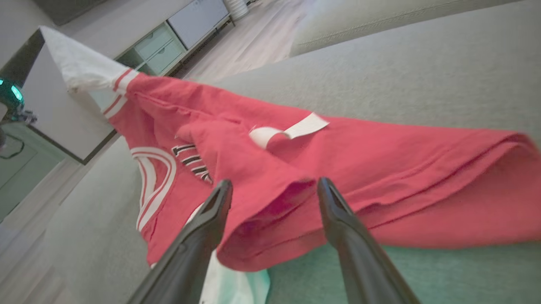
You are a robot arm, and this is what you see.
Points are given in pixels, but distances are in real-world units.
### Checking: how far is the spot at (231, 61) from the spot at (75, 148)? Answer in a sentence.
In the real scene, the spot at (231, 61) and the spot at (75, 148) are separated by 1.5 m, point to point.

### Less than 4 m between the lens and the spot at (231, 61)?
Yep

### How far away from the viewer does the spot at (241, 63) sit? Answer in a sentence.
The z-distance from the camera to the spot at (241, 63) is 1.7 m.

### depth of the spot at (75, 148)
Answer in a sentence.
Seen from the camera, the spot at (75, 148) lies at a depth of 1.8 m.

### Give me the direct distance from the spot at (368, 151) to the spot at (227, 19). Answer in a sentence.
The distance separating the spot at (368, 151) and the spot at (227, 19) is roughly 3.2 m.

